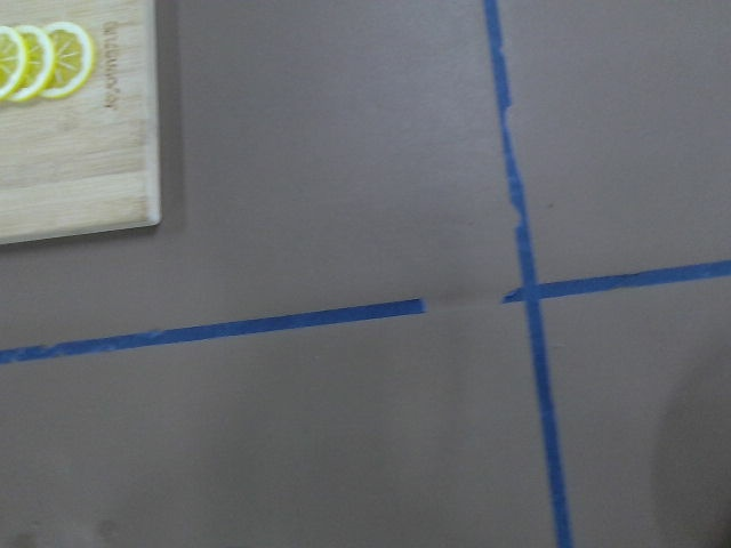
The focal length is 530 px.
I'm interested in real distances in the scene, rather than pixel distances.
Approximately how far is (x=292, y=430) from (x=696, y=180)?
321 millimetres

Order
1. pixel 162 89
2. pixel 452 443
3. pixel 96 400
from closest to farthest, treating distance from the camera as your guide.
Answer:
pixel 452 443 < pixel 96 400 < pixel 162 89

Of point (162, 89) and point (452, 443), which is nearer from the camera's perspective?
point (452, 443)

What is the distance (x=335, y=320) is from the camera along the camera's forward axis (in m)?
0.365

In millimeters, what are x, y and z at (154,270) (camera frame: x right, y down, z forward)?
(-154, -2, 382)

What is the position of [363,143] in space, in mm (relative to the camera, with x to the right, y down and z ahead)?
(-2, -93, 381)

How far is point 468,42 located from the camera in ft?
1.263

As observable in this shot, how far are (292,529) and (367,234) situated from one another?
20.4cm

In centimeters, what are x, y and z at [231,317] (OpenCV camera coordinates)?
(-9.6, 3.2, 37.2)

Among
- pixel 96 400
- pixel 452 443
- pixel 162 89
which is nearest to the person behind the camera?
pixel 452 443

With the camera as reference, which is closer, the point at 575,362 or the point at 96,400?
the point at 575,362

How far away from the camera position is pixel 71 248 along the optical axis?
0.391 m

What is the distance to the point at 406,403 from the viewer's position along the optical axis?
0.353 m

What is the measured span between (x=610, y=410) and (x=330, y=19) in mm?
340

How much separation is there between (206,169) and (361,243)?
0.423 feet

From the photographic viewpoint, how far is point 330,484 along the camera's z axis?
0.350 metres

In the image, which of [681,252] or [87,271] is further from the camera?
[87,271]

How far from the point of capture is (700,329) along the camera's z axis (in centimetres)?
34.4

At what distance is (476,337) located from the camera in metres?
0.355

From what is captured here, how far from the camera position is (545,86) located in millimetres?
375

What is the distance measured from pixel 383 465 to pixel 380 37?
306 mm

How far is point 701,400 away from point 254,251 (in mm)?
313

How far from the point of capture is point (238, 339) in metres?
0.370
